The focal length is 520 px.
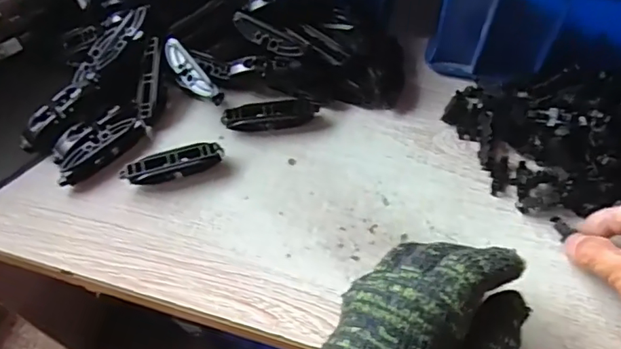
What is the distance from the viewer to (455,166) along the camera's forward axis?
42.7 cm

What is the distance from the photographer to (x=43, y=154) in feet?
1.43

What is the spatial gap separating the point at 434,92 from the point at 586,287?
0.20m

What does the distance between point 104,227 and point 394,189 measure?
23.2 centimetres

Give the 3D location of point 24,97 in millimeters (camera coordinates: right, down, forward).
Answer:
(-276, -74, 490)

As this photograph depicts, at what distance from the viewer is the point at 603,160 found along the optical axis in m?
0.39

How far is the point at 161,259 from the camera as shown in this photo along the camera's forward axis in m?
0.40

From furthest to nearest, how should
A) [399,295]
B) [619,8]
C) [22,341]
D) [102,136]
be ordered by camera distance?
1. [22,341]
2. [102,136]
3. [619,8]
4. [399,295]

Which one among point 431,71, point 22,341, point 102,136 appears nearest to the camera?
point 102,136

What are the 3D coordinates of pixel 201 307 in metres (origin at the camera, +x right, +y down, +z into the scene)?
(-0.077, 0.094, 0.365)

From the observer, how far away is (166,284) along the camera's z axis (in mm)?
379

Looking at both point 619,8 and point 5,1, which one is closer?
point 619,8

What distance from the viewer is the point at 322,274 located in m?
0.38

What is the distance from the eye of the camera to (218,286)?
0.37 metres

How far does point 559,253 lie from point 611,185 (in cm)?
6.4

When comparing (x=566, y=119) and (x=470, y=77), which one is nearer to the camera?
(x=566, y=119)

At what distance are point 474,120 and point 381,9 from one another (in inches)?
5.08

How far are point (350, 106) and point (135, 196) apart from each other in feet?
0.65

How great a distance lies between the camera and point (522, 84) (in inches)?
17.90

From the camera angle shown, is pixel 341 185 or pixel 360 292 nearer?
pixel 360 292

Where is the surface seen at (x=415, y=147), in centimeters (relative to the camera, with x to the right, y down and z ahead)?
(8.7, -2.3, 43.7)

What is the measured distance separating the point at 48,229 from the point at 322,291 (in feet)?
0.72

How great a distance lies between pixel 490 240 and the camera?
39.1cm
